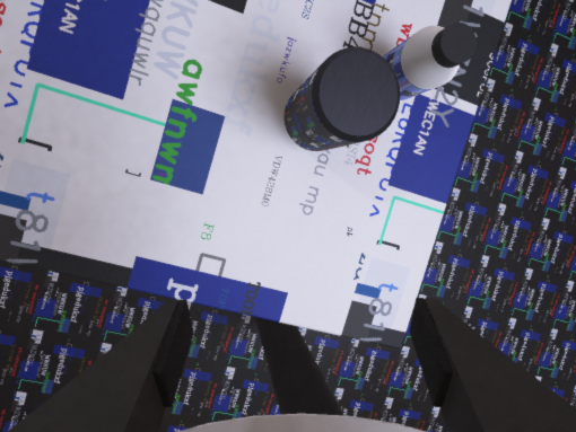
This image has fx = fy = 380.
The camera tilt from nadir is 12 degrees.
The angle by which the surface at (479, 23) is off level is 0 degrees.
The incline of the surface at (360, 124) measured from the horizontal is 0 degrees.
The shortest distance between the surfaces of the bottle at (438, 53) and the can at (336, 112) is 36 mm.
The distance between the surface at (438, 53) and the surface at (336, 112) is 101 mm.
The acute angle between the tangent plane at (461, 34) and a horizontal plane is 0 degrees.
